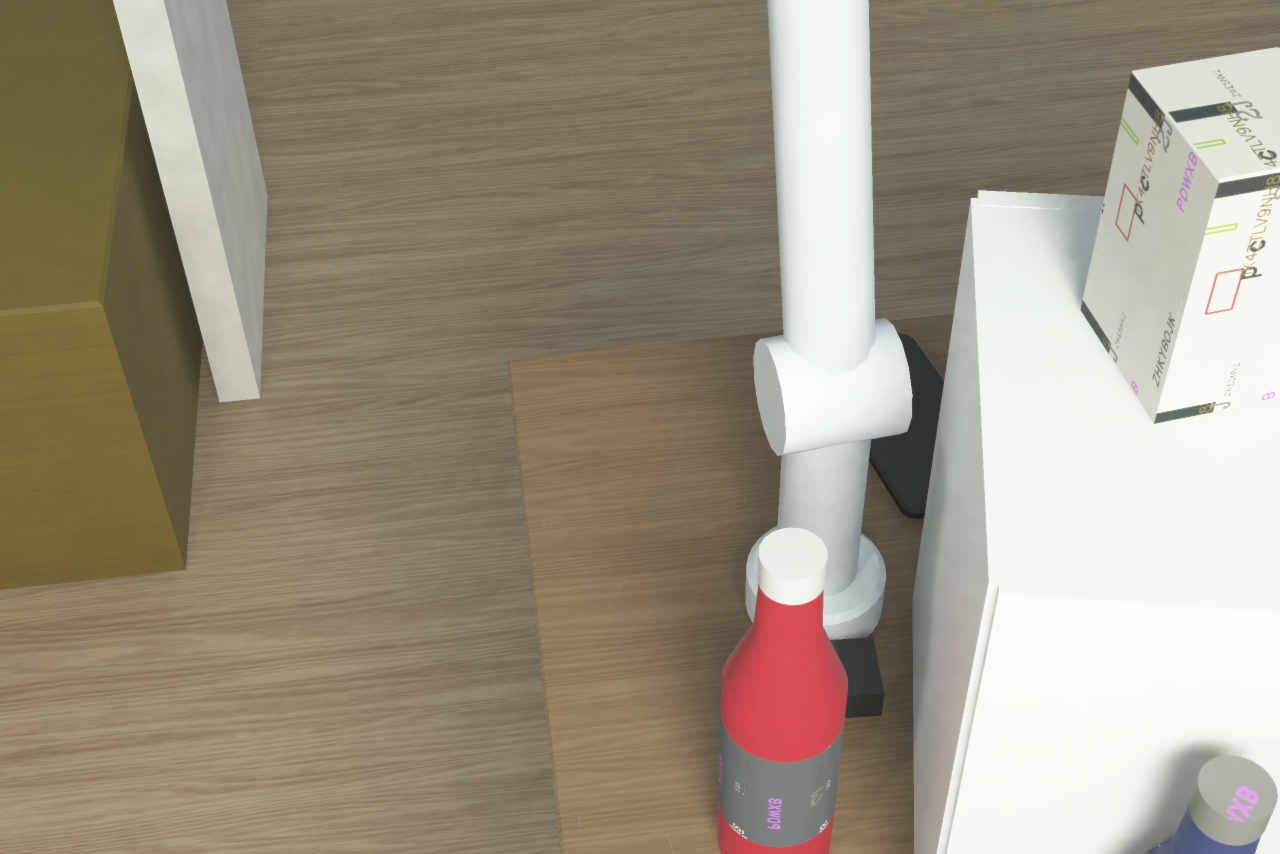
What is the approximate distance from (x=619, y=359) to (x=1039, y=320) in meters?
0.466

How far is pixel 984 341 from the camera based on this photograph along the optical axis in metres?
0.754

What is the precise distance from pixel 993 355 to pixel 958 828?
210 millimetres

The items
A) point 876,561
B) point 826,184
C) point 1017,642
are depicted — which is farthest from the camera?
point 876,561

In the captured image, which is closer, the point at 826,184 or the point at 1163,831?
the point at 1163,831

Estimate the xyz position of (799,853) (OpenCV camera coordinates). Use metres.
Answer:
(0.081, 0.216, 0.883)

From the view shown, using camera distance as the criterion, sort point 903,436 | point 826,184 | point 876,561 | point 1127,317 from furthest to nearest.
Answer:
point 903,436 > point 876,561 > point 826,184 > point 1127,317

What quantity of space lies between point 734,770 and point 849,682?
143 millimetres

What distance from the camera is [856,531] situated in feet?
3.178

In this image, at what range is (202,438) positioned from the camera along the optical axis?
6.825ft

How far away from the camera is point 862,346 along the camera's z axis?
0.877 m

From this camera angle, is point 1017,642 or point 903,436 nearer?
point 1017,642

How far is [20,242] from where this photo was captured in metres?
1.719

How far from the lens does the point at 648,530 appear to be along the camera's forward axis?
1.079 metres

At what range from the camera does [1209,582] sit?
658 millimetres

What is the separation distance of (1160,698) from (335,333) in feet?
5.392

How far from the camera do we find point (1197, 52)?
2.614 metres

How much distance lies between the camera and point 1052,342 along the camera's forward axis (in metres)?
0.753

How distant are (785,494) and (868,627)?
10.9 centimetres

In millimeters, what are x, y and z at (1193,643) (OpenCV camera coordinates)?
(211, 82, 664)

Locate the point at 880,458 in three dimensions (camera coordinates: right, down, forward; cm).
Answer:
(15.3, 2.0, 110.7)

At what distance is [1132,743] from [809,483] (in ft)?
0.863
